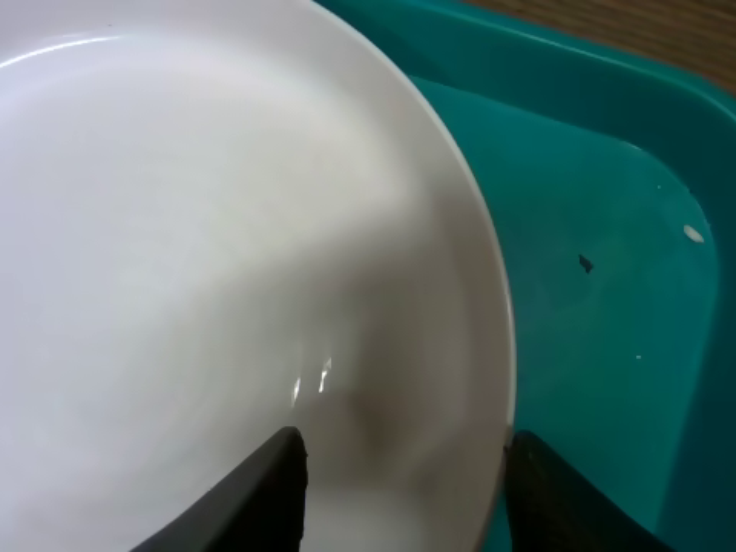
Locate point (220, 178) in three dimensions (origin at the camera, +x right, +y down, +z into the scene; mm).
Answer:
(-37, -25, 128)

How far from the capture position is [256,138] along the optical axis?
12.6 centimetres

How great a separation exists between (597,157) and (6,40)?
15.3 cm

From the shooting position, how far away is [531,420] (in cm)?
12.0

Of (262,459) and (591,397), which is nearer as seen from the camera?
(262,459)

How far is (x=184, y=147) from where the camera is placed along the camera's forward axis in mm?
129

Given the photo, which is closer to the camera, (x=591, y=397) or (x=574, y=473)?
(x=574, y=473)

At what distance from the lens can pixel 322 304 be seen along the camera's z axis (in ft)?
0.403

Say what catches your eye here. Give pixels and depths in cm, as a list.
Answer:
- plate (146, 276): 12.9 cm
- tray (638, 308): 12.1 cm

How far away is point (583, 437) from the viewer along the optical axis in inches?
4.68

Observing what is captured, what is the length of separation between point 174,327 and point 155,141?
0.155ft

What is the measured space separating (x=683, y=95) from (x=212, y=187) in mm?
116

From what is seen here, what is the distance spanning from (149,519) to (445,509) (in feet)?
0.230

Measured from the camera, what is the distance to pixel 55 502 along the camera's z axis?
0.123m

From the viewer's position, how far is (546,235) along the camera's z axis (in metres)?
0.124

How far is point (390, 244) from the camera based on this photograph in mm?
118

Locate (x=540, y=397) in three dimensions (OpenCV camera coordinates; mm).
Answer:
(43, 30, 121)
